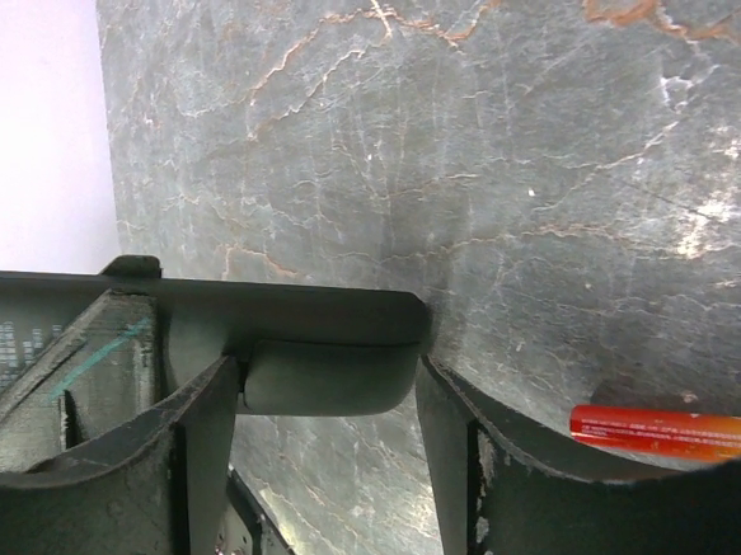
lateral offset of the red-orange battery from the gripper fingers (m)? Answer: 0.076 right
